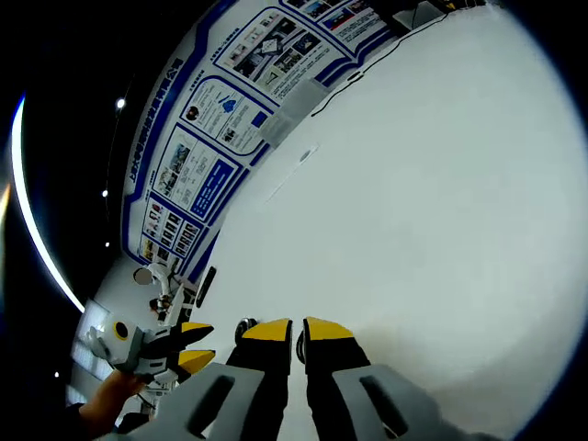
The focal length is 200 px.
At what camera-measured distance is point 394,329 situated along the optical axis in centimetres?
10.4

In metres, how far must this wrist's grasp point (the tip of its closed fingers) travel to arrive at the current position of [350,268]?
0.065

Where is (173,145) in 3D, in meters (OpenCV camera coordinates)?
(-1.572, -1.038, 1.937)

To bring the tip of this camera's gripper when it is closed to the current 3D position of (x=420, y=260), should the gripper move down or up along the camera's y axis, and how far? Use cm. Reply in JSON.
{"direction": "up", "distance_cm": 3.9}

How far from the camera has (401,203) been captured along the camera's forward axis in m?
0.156

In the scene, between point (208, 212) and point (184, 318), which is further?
point (208, 212)

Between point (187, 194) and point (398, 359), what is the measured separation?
9.325 feet

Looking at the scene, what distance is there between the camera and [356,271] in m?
0.159

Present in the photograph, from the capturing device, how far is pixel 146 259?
125.36 inches

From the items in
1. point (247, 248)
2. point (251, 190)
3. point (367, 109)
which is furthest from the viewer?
point (251, 190)

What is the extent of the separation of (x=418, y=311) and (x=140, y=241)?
4220mm

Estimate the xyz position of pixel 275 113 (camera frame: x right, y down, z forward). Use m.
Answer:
(-0.121, -0.614, 0.914)

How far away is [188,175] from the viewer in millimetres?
2214

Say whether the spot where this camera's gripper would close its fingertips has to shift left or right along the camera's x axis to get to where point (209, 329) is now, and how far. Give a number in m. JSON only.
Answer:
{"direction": "left", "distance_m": 0.117}

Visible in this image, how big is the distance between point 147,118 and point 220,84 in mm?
1123

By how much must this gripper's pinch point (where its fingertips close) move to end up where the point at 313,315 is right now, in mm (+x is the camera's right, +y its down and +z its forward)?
(11, 21, 45)

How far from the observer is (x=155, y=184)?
2.237m

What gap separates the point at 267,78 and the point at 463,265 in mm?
2190

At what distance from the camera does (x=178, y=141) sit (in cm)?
191.1

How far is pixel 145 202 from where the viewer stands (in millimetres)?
2405

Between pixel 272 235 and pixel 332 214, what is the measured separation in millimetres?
155

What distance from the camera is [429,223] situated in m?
0.122

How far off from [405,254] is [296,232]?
0.182 meters

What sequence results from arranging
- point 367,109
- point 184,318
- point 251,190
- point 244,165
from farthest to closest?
1. point 244,165
2. point 184,318
3. point 251,190
4. point 367,109

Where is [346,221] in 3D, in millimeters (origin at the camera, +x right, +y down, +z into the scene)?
(53, -6, 208)

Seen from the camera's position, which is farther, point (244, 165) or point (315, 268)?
point (244, 165)

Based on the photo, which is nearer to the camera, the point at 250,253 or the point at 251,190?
the point at 250,253
